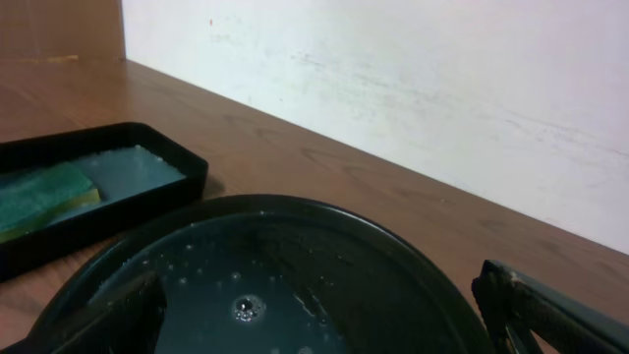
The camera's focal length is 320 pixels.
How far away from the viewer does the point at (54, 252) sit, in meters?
about 0.287 meters
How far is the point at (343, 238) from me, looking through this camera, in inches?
about 15.0 inches
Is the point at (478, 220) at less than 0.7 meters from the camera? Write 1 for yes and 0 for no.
1
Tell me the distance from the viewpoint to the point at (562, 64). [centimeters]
about 44.6 centimeters
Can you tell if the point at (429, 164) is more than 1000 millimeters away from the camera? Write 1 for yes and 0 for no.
0
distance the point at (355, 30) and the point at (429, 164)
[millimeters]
about 276 millimeters
